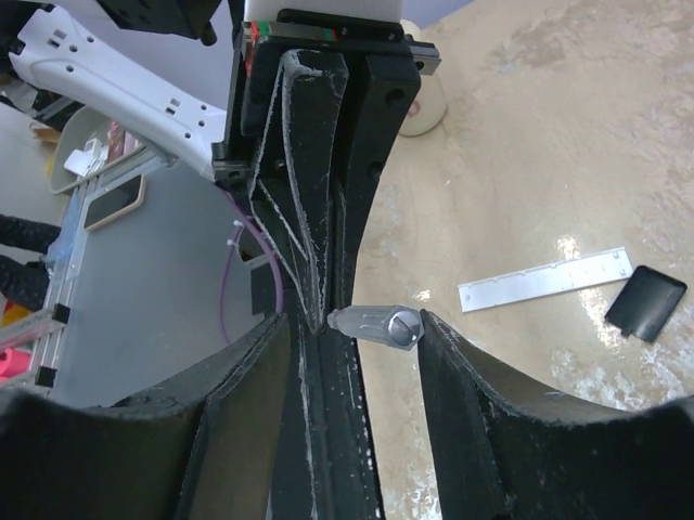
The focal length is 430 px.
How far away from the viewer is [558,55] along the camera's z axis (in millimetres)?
493

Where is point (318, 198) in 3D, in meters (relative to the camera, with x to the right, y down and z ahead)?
(-0.015, -0.028, 0.177)

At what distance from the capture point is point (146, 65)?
25.45 inches

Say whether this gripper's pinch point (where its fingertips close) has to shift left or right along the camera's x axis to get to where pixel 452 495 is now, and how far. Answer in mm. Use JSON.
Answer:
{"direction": "right", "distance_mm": 22}

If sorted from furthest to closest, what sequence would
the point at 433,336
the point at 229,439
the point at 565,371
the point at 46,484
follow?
the point at 565,371
the point at 433,336
the point at 229,439
the point at 46,484

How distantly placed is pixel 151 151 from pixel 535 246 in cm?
72.5

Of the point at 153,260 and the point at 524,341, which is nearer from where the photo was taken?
the point at 524,341

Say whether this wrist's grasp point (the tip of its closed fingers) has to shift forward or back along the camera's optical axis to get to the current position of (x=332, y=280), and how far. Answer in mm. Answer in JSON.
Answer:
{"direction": "forward", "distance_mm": 44}

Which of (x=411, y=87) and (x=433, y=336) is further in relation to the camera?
(x=411, y=87)

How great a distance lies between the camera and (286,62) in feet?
0.460

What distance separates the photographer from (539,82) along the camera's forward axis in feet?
1.605

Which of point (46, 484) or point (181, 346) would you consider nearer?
point (46, 484)

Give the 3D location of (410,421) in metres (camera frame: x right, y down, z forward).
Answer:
(0.051, 0.144, 0.395)

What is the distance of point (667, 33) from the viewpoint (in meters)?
0.443

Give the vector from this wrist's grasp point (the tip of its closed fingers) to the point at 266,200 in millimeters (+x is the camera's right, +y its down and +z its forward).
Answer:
(-43, -50, 62)

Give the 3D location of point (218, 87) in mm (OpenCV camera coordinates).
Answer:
(-229, -300, 707)

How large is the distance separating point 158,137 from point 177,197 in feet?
1.036

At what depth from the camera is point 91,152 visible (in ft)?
3.205

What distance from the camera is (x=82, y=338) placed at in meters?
0.667

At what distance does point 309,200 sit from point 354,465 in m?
0.308

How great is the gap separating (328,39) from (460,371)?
119 millimetres

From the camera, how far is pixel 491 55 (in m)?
0.541

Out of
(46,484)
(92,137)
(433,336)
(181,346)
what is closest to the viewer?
(46,484)

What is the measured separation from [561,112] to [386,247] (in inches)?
9.46

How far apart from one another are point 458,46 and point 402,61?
1.611 feet

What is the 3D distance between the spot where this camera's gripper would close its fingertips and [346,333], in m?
0.018

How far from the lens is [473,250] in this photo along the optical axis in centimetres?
43.8
